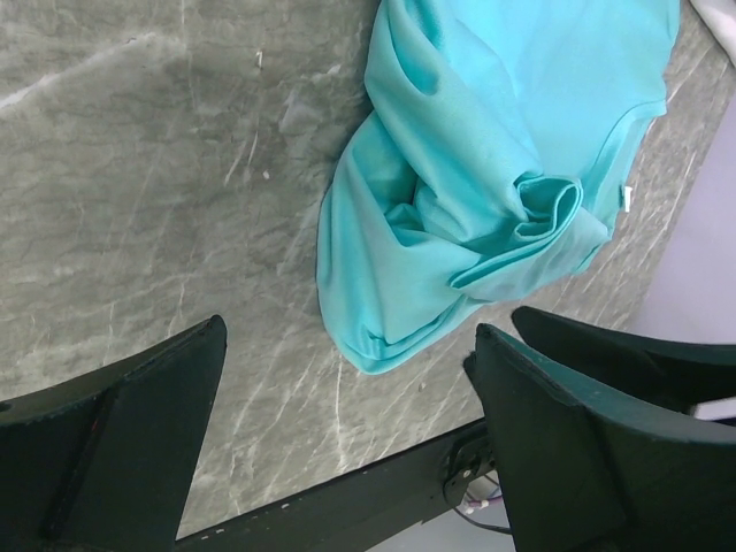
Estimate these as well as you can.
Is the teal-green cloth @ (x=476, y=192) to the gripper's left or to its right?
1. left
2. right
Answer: 2
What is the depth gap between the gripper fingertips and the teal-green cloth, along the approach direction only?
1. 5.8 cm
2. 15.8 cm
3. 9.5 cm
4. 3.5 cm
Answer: 3
